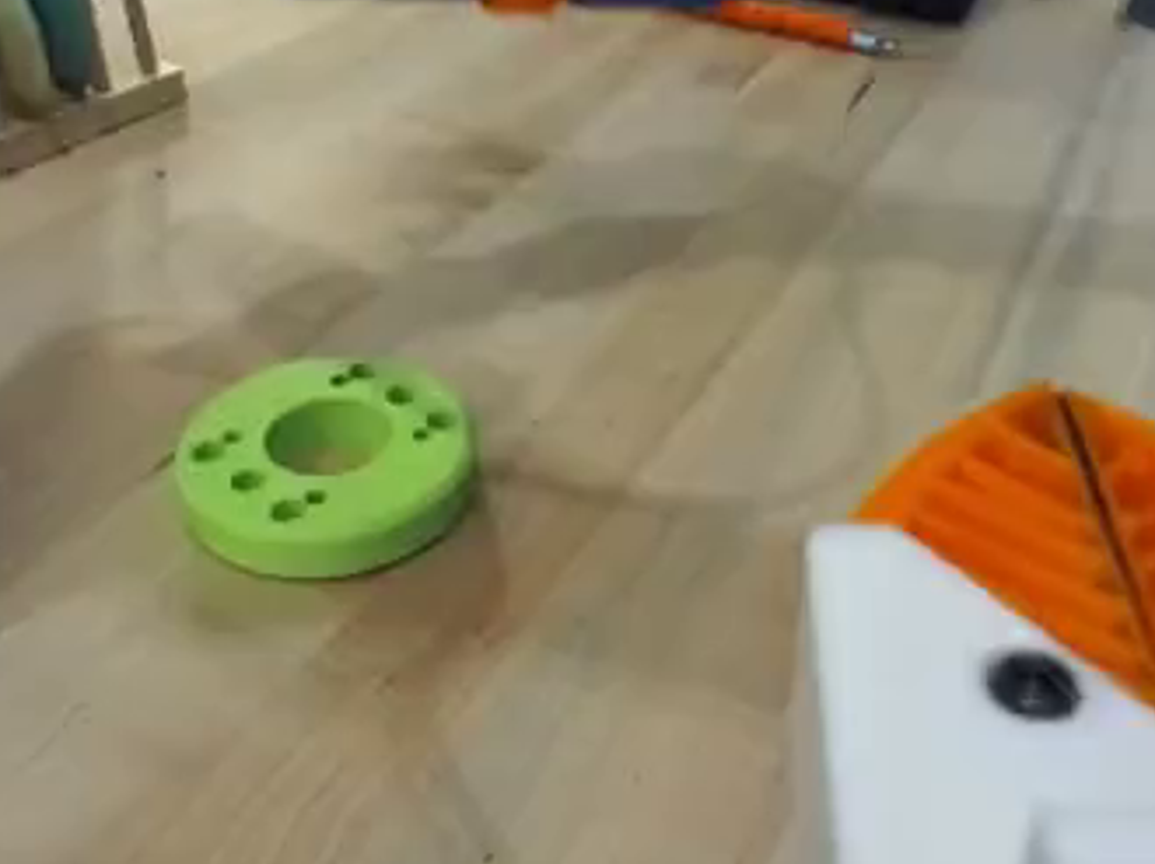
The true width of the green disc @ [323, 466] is 8.6 cm.
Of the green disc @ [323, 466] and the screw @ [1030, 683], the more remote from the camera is the green disc.
